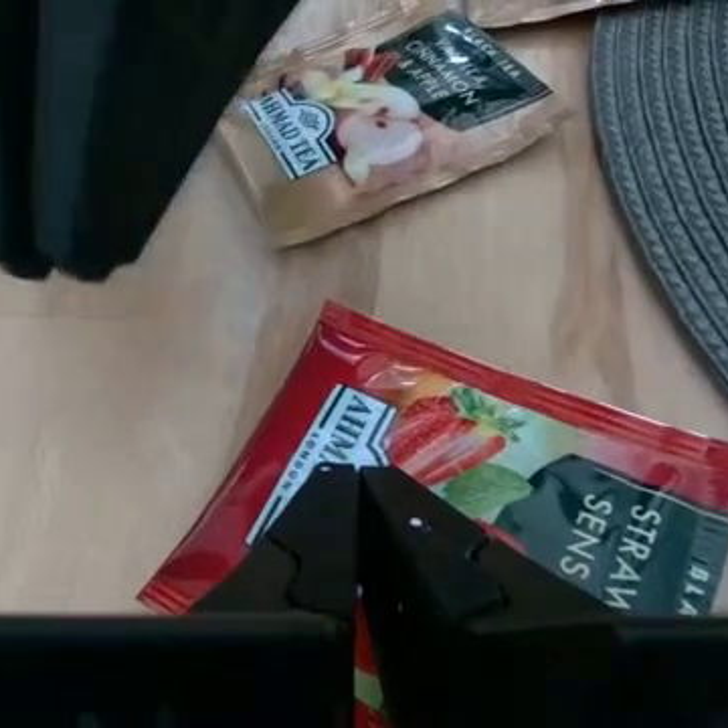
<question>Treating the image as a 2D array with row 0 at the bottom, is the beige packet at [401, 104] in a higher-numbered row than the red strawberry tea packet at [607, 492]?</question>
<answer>yes</answer>
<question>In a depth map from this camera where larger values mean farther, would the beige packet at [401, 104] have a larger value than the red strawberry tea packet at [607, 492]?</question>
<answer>yes</answer>
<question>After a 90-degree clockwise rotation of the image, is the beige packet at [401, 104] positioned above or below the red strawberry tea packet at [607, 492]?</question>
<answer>above</answer>
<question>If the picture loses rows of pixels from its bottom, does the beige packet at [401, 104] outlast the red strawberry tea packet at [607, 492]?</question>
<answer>yes</answer>
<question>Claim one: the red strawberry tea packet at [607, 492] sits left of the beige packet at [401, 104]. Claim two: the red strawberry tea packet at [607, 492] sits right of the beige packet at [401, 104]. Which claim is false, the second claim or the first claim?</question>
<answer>the first claim</answer>
